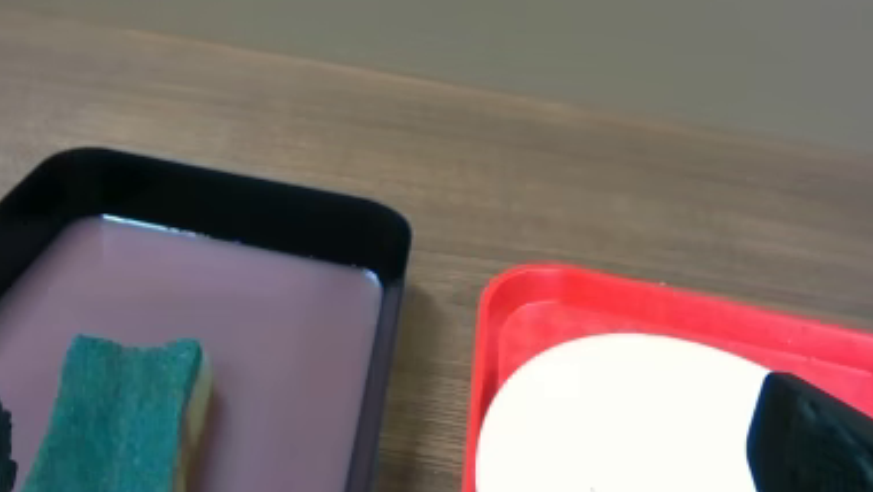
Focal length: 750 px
Say whether the arm needs to shift left or right to align with the smeared white plate at pixel (612, 447). right
Where does the tray at pixel (550, 302) sit, left or right, with respect to the gripper? right
wrist view, fingers at the smeared white plate at pixel (612, 447), up or down? down
